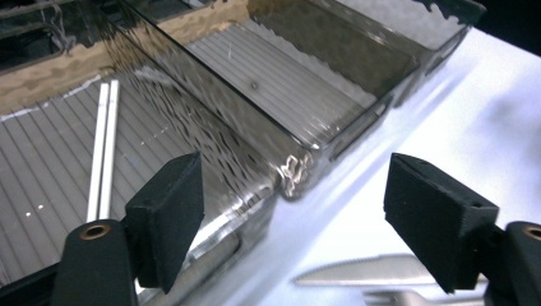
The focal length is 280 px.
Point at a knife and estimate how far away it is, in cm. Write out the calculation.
Position in the image: (397, 269)
Endpoints: (364, 259), (364, 284)
Size in the image = 284 - 259 = 25 px
Real size ≈ 1.8 cm
Depth = focal length * real size / size in the image = 280 * 1.8 / 25 = 20.2 cm
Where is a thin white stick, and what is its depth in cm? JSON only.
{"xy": [103, 91], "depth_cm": 27.9}
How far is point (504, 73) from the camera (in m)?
0.383
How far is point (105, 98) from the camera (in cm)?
27.4
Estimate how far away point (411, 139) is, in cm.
29.1
